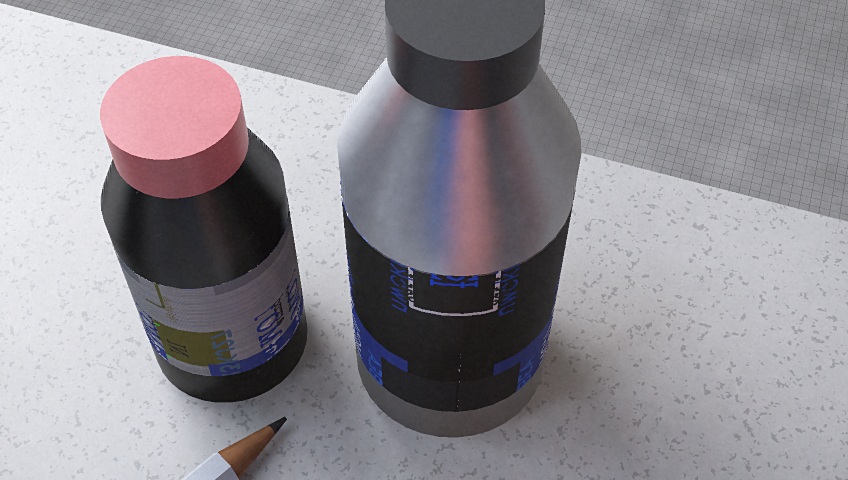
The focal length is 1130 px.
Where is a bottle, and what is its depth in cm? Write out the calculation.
Pixel: (202, 230)
Opposite edges: (118, 259), (287, 197)
Size in the image = √((287 − 118)² + (259 − 197)²) = 180 px
Real size ≈ 4.1 cm
Distance from the camera = focal length × real size ÷ size in the image = 1130 × 4.1 ÷ 180 = 25.7 cm
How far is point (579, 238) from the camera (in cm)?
33.8
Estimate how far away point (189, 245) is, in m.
0.250
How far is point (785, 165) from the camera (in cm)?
119.2
